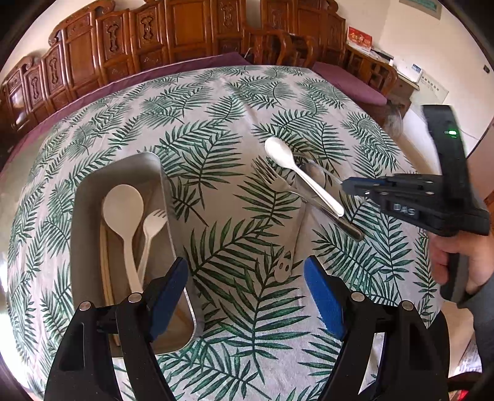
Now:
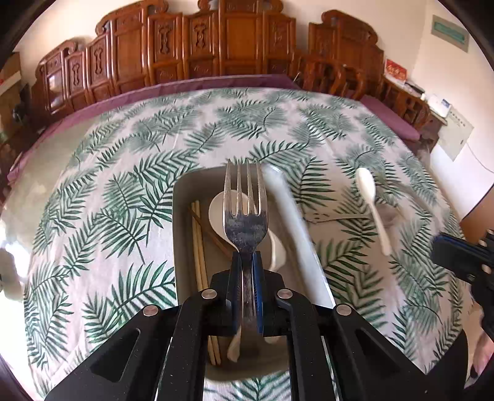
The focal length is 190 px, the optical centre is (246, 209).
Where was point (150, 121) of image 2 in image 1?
[87, 126]
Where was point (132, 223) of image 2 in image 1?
[65, 225]
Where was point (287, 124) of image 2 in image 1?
[209, 102]
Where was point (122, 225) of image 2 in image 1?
[58, 228]
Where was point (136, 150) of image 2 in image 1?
[72, 157]
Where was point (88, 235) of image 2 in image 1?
[39, 241]
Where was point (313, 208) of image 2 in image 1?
[213, 187]
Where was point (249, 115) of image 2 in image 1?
[171, 101]
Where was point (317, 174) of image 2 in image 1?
[226, 148]
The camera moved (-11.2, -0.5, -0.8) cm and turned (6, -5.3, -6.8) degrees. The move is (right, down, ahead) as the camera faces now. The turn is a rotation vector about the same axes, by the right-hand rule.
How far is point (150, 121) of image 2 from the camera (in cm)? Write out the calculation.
Match in image 1: (87, 126)
Lens distortion: too large to triangulate
Depth ≈ 38.3 cm
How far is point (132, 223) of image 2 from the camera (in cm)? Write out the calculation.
Match in image 1: (65, 225)
Lens distortion: too large to triangulate
Depth ≈ 22.5 cm
